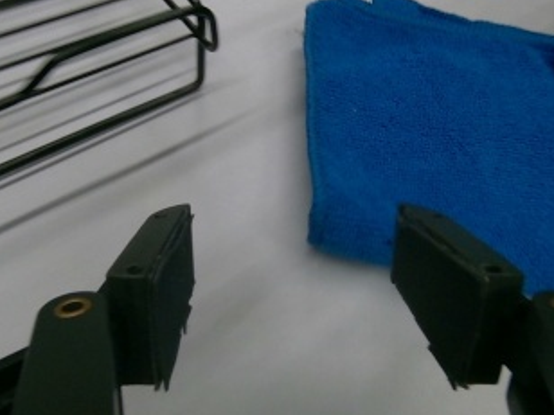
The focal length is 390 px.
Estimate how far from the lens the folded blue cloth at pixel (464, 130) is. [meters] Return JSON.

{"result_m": 0.19}

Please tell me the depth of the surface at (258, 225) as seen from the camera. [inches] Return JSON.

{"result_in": 6}

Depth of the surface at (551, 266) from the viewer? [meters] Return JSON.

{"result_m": 0.15}

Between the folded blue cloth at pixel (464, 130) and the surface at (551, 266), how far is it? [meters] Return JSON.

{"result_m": 0.07}

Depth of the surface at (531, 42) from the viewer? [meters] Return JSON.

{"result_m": 0.22}

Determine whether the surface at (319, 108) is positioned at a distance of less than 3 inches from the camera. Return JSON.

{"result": false}

